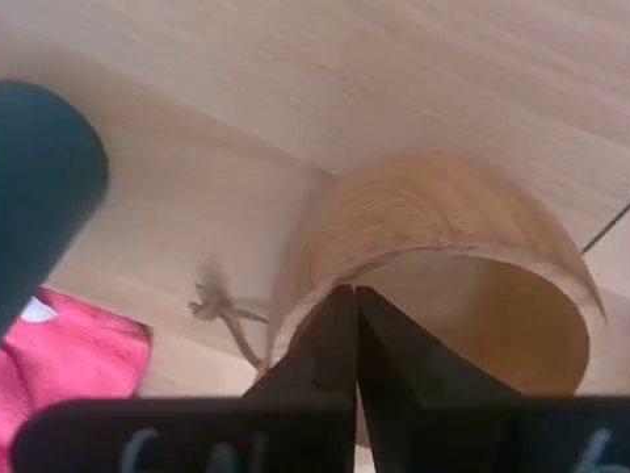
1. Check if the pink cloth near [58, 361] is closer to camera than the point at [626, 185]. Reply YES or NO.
NO
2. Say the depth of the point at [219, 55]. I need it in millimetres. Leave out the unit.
138
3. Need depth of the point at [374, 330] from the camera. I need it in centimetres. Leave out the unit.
8.0
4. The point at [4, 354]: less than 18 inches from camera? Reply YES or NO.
YES
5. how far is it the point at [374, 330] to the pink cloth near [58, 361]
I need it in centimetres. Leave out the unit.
27.4
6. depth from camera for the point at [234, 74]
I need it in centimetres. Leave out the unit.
14.1
